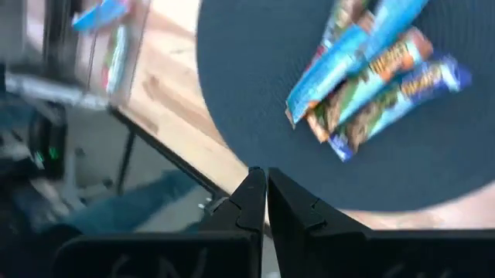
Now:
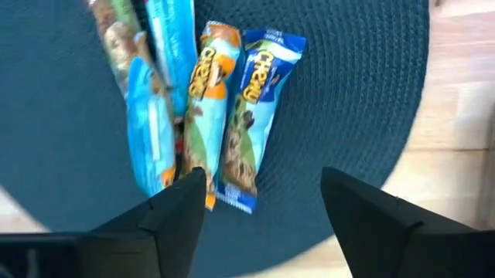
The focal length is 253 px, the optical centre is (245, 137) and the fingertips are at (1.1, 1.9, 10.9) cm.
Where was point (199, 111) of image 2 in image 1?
[365, 79]
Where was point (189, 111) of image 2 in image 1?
[360, 74]
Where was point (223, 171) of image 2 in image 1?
[347, 124]
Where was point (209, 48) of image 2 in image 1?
[405, 47]
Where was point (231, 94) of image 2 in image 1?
[392, 81]
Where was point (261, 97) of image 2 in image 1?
[411, 96]
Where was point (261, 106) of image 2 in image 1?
[407, 102]
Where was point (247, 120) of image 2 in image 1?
[390, 104]
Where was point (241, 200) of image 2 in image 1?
[342, 149]
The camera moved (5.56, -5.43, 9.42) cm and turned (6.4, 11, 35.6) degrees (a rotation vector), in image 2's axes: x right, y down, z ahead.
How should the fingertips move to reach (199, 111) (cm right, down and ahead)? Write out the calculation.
In image 1: (365, 79)
Lens distortion: small
Without the rotation = (365, 79) rotated by (-6.4, -11, -35.6) degrees = (268, 69)
Parallax in x = 268 − 199 = 69 px
Pixels from centre = 268 − 245 = 23 px
Depth = (focal length × move right − pixels from centre × move ahead) / parallax = (253 × 5.56 − 23 × 9.42) / 69 = (1406.68 − 216.66) / 69 = 1190.02 / 69 = 17.2 cm
Right of the camera = (x − centre x) × depth / focal length = (199 − 245) × 17.2 / 253 = -3.1 cm
Down from the camera = (y − centre y) × depth / focal length = (111 − 137) × 17.2 / 253 = -1.8 cm
Offset = (right, down, depth) − fingertips = (-3.1, -1.8, 17.2) − (1.1, 1.9, 10.9) = (-4.2, -3.7, 6.3) cm
Would the fingertips close on that exact spot? no
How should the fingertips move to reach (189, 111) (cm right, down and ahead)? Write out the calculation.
In image 1: (360, 74)
Lens distortion: small
Without the rotation = (360, 74) rotated by (-6.4, -11, -35.6) degrees = (261, 68)
Parallax in x = 261 − 189 = 72 px
Pixels from centre = 261 − 245 = 16 px
Depth = (focal length × move right − pixels from centre × move ahead) / parallax = (253 × 5.56 − 16 × 9.42) / 72 = (1406.68 − 150.72) / 72 = 1255.96 / 72 = 17.4 cm
Right of the camera = (x − centre x) × depth / focal length = (189 − 245) × 17.4 / 253 = -3.9 cm
Down from the camera = (y − centre y) × depth / focal length = (111 − 137) × 17.4 / 253 = -1.8 cm
Offset = (right, down, depth) − fingertips = (-3.9, -1.8, 17.4) − (1.1, 1.9, 10.9) = (-5.0, -3.7, 6.5) cm
Would the fingertips close on that exact spot? no
